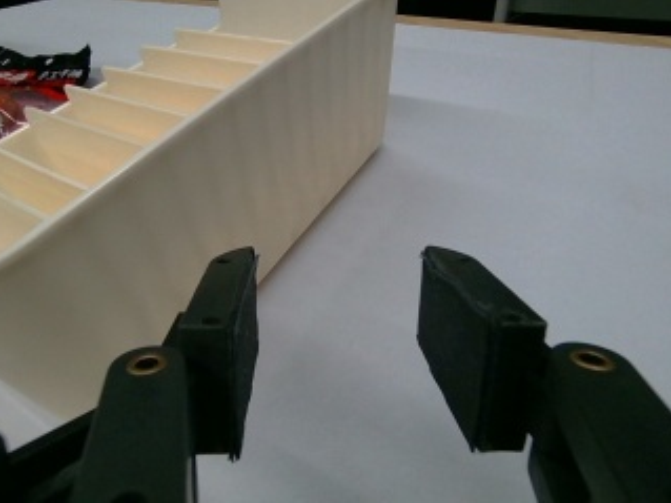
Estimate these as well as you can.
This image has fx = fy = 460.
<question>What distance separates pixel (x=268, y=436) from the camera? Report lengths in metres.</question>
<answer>About 0.154 metres from the camera.</answer>
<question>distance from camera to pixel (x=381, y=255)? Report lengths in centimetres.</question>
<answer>Pixel (x=381, y=255) sits about 21.1 centimetres away.</answer>
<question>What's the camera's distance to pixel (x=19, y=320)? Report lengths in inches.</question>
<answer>Estimated at 3.9 inches.</answer>
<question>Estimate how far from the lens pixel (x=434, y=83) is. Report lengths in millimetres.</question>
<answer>Depth: 324 millimetres.</answer>
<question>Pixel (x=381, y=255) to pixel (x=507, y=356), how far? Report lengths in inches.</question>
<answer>My estimate is 5.5 inches.</answer>
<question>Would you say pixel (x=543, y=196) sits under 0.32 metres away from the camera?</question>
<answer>yes</answer>
